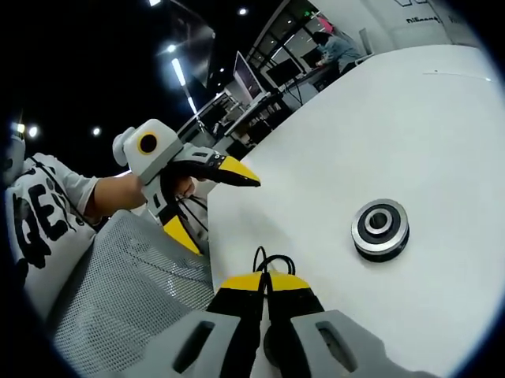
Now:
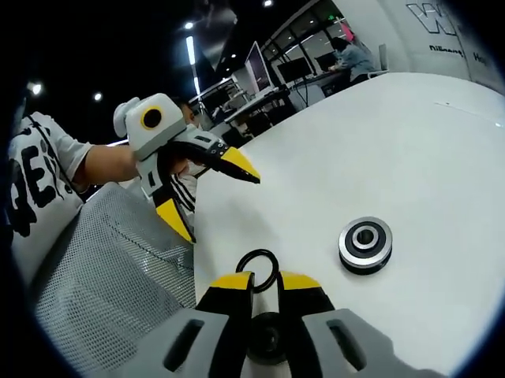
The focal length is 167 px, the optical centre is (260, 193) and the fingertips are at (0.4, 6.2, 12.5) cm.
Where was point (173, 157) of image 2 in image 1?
[176, 177]
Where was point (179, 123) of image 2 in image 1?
[175, 143]
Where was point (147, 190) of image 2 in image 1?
[153, 211]
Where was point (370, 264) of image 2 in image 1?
[387, 249]
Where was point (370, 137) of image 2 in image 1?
[367, 121]
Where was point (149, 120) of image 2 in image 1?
[146, 146]
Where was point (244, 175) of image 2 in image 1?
[243, 180]
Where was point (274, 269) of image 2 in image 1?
[291, 270]
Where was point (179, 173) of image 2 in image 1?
[185, 192]
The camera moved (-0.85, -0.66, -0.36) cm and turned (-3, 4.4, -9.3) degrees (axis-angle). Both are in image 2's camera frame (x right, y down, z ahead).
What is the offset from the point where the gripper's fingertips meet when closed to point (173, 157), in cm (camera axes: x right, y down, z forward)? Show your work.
Same point in image 1: (176, 177)
Lens distortion: too large to triangulate
Estimated depth ≈ 21.2 cm
Right of the camera ≈ -12.3 cm
Down from the camera ≈ -5.1 cm
Offset = (right, down, depth) - fingertips = (-12.3, -5.1, 21.2) - (0.4, 6.2, 12.5) = (-12.7, -11.3, 8.7) cm
Between the fingers? no
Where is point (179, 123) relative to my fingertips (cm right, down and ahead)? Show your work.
Same point in image 1: (175, 143)
Lens distortion: too large to triangulate
Estimated depth ≈ 17.9 cm
Right of the camera ≈ -10.1 cm
Down from the camera ≈ -8.8 cm
Offset = (right, down, depth) - fingertips = (-10.1, -8.8, 17.9) - (0.4, 6.2, 12.5) = (-10.5, -15.0, 5.4) cm
Between the fingers? no
